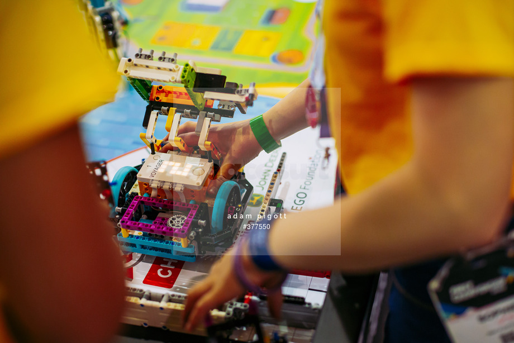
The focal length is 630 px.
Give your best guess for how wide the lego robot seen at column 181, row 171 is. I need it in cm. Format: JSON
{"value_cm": 14.5}
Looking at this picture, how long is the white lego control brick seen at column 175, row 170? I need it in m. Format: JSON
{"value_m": 0.083}
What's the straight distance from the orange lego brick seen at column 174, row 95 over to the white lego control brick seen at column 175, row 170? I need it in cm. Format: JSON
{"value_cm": 9.2}
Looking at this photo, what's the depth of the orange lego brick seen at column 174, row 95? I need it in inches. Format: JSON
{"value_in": 30.0}
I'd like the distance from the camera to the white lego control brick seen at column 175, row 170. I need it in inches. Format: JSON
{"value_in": 29.4}
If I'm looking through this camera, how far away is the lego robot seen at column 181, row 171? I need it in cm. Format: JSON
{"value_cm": 74.6}
